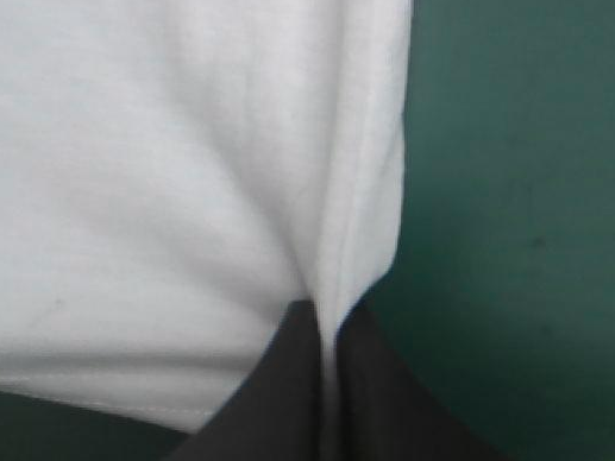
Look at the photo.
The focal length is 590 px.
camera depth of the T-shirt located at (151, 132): 13.4 centimeters
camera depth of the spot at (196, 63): 13.1 centimeters
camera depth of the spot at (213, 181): 13.2 centimeters
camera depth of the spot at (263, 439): 7.4 centimeters
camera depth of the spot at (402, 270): 13.2 centimeters
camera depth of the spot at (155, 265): 13.6 centimeters
